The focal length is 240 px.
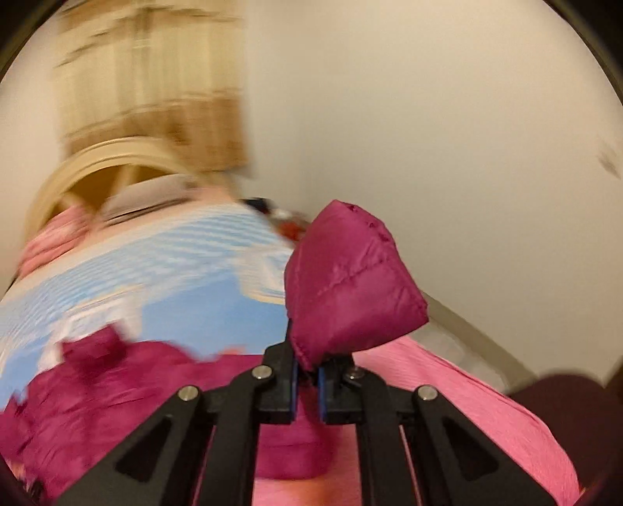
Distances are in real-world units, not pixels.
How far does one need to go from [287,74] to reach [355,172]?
101.9 centimetres

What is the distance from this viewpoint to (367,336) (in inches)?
2.87

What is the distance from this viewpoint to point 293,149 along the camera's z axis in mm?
1708

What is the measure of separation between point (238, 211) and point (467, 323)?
125.4 centimetres

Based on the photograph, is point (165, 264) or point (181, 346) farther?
point (165, 264)

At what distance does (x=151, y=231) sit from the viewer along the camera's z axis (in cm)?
94.6

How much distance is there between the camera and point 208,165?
1.43 m

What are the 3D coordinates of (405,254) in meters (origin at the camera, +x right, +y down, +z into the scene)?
(0.541, -0.049, 1.174)

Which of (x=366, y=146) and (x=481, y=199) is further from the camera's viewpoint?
(x=366, y=146)

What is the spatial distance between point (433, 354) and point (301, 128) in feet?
5.70

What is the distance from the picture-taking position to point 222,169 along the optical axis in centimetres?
149.4

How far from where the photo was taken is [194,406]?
5.9 centimetres

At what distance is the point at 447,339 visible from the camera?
1105 millimetres

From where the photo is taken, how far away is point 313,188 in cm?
174.1

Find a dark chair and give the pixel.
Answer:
(576,393)

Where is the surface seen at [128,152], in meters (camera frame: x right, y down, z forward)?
(-1.156, -0.730, 1.103)

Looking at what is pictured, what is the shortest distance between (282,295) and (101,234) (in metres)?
1.35

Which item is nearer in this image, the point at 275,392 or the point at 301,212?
the point at 275,392
